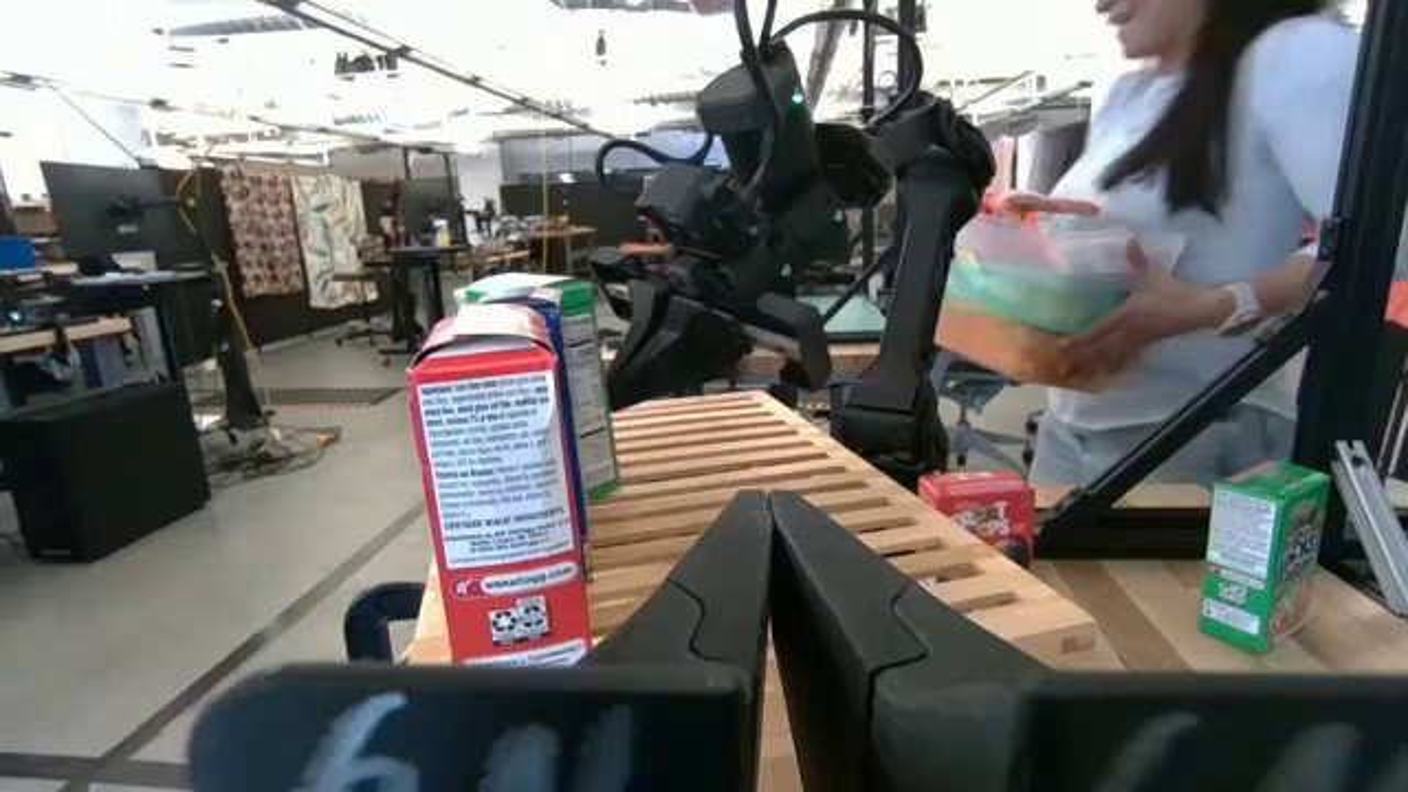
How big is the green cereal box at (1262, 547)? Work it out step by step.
Real span ≈ 13.3 cm
Opposite edges: (1247, 648), (1275, 463)
Apparent span = √((1275 - 1247)² + (648 - 463)²) = 187 px
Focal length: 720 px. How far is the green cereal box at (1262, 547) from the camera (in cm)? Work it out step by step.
Distance = focal length × real span / apparent span = 720 × 13.3 / 187 = 51.2 cm
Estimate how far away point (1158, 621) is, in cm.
54.3
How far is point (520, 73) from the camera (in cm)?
496.1
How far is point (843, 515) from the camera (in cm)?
36.4
